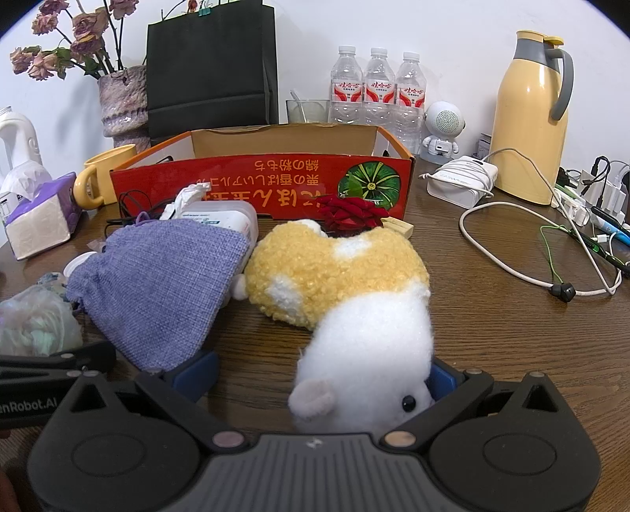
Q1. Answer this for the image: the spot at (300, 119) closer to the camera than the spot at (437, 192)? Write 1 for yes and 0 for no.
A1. 0

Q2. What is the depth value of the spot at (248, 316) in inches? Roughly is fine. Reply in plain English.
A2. Roughly 7 inches.

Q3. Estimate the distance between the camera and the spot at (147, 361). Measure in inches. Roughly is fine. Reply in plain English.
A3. I'd estimate 6 inches.

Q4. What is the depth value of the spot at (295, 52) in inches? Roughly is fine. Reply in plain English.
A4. I'd say 18 inches.

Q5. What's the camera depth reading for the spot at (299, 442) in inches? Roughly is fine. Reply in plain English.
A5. About 2 inches from the camera.

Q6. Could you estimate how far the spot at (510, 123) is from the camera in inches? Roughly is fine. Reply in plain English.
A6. The spot at (510, 123) sits about 14 inches away.

